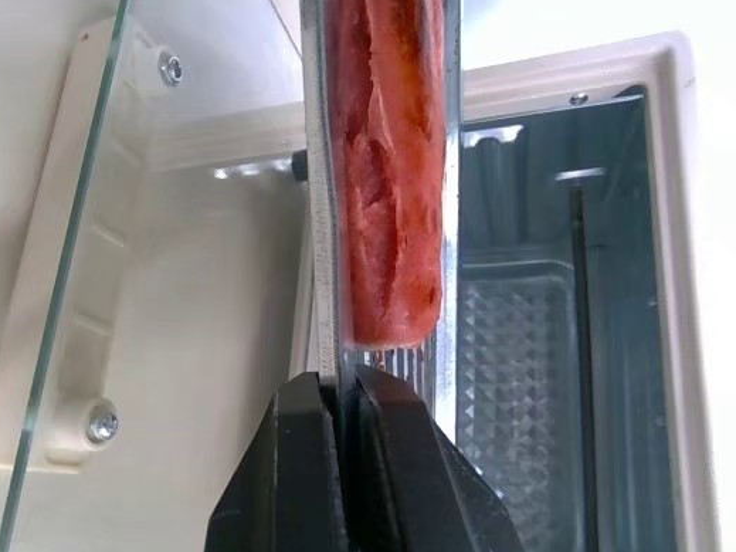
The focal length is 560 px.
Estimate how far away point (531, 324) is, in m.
0.384
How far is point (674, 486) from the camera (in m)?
0.202
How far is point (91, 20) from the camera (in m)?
0.219
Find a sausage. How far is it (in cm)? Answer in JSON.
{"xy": [385, 60], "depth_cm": 8.4}
